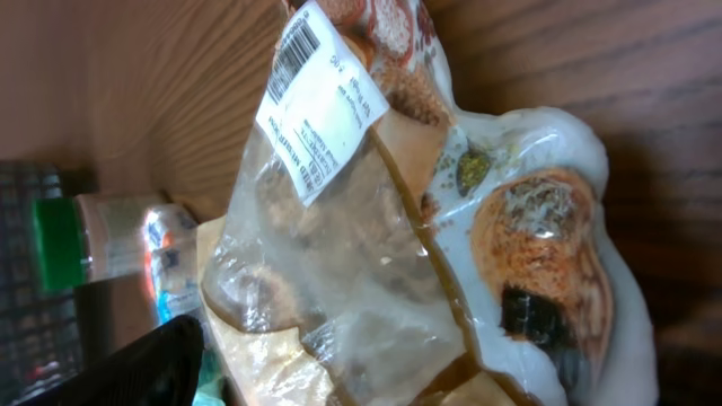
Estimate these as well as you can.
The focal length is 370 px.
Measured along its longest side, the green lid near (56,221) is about 3 inches.
